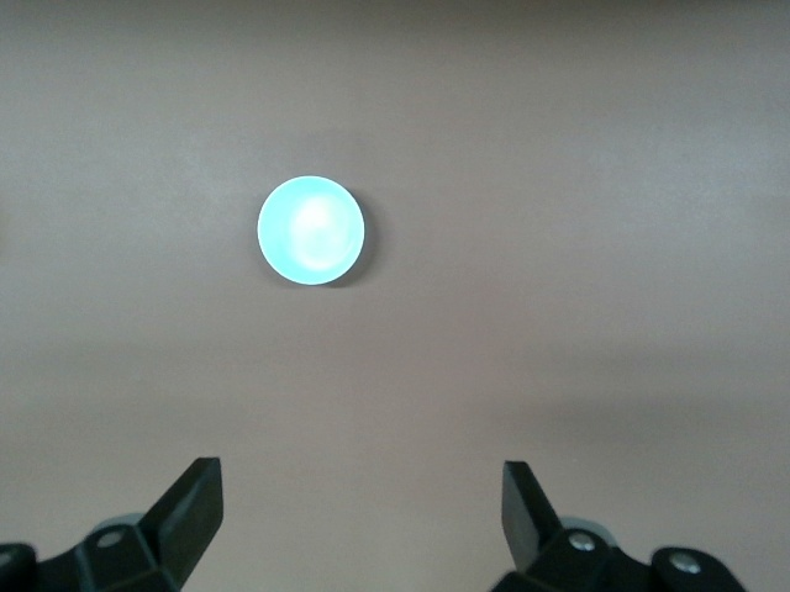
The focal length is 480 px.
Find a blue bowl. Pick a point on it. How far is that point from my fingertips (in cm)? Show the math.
Where the fingertips would meet: at (366, 471), depth ~ 16.4 cm
Blue bowl: at (311, 230), depth ~ 56.3 cm
Ahead = object depth - fingertip depth = 56.3 - 16.4 = 39.9 cm
Right of the fingertips ~ -9.1 cm
Down from the fingertips ~ -14.0 cm
Distance = sqrt(ahead**2 + right**2 + down**2) = sqrt(39.9**2 + (-9.1)**2 + (-14.0)**2) = 43.3 cm
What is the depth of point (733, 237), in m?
0.551
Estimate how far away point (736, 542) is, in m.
0.592
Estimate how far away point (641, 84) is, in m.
0.537
